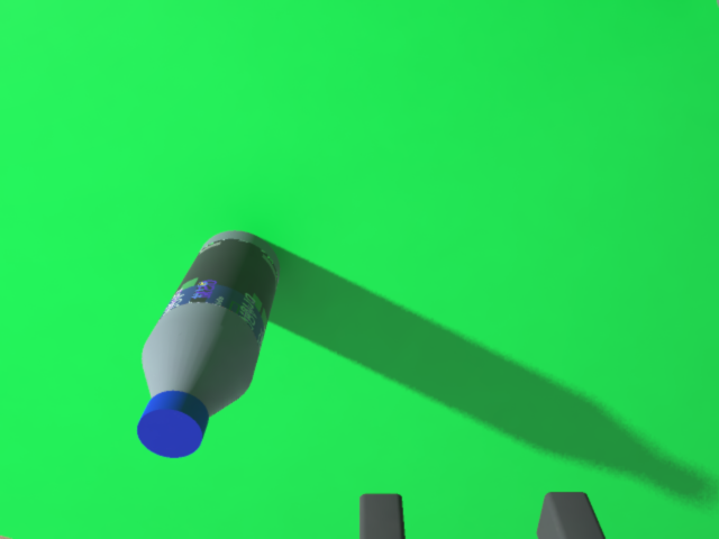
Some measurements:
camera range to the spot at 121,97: 35 centimeters
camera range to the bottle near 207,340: 28 centimeters
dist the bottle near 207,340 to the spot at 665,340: 36 centimeters
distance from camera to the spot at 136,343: 44 centimeters
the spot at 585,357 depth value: 45 centimeters
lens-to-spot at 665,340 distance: 44 centimeters
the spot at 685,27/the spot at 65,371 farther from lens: the spot at 65,371
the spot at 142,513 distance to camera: 53 centimeters
